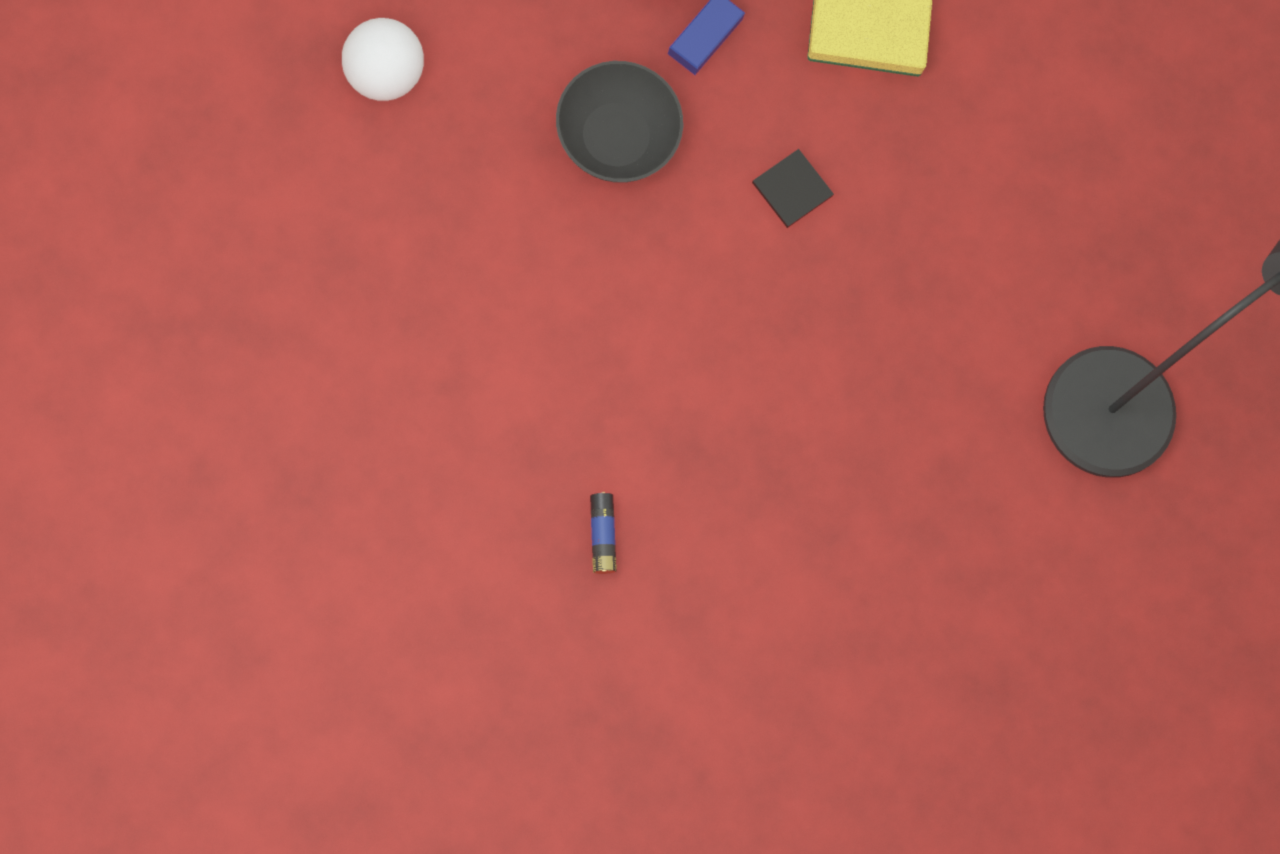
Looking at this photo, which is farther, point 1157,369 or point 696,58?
point 696,58

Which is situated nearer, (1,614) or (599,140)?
(1,614)

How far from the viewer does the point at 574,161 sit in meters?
2.279

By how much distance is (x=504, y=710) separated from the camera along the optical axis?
2.202 meters

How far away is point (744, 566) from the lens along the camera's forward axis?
2251 mm

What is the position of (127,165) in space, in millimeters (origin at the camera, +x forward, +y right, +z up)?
(2282, -467, 238)

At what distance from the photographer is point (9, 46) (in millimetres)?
2297

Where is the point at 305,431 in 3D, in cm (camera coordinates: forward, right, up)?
(224.2, -29.9, -0.4)

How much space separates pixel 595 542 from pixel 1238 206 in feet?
2.289

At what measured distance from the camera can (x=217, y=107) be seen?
2303 mm

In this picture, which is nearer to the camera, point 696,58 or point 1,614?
point 1,614

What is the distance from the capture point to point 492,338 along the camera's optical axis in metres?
2.277

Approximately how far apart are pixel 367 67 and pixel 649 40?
27.7 cm

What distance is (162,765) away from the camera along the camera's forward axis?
216.4cm

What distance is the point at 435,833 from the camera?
217.3cm

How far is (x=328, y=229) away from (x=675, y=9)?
391 millimetres

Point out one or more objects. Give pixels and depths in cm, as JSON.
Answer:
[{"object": "sponge", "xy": [871, 34], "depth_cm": 235.2}, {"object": "ball", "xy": [382, 59], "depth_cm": 225.2}]

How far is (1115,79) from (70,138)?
0.981 metres
